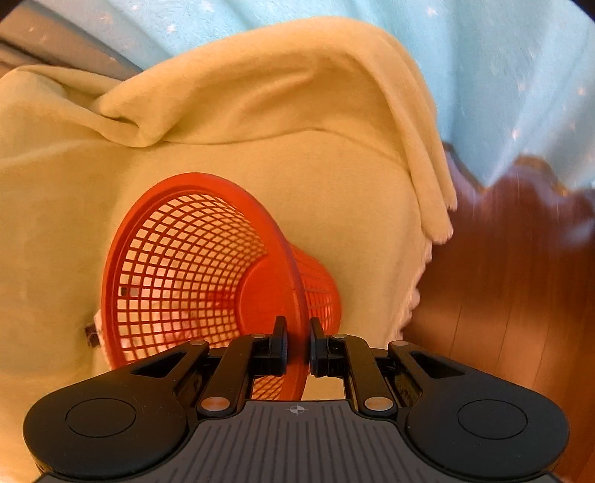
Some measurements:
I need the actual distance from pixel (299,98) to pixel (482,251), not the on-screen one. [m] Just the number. 0.590
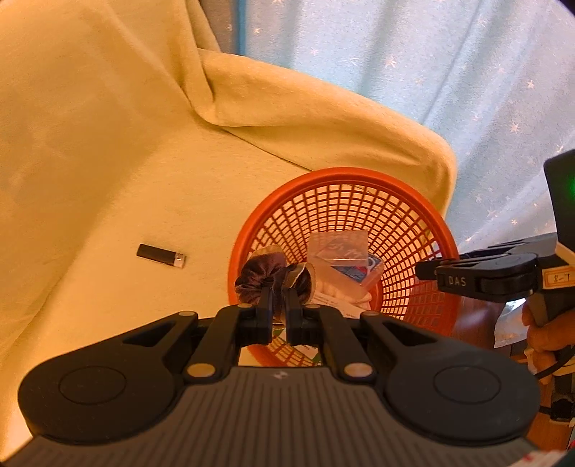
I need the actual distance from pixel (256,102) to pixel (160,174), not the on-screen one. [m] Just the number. 0.222
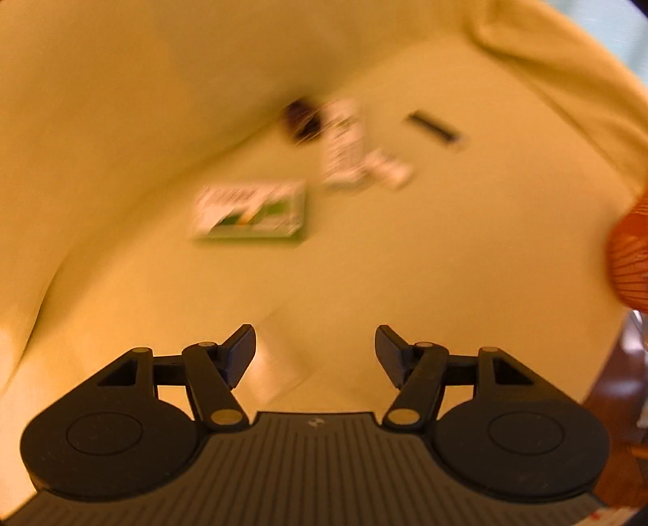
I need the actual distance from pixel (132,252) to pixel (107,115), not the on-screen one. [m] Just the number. 0.170
